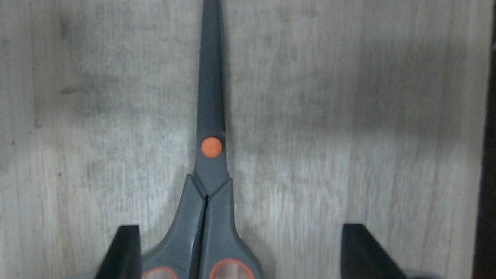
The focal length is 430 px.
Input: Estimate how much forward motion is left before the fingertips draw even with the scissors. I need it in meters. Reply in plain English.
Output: 0.048m more.
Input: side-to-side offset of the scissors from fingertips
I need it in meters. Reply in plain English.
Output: 0.017m to the left, roughly.
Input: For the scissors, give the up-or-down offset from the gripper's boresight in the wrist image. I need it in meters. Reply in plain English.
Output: Around 0.027m down, I think.
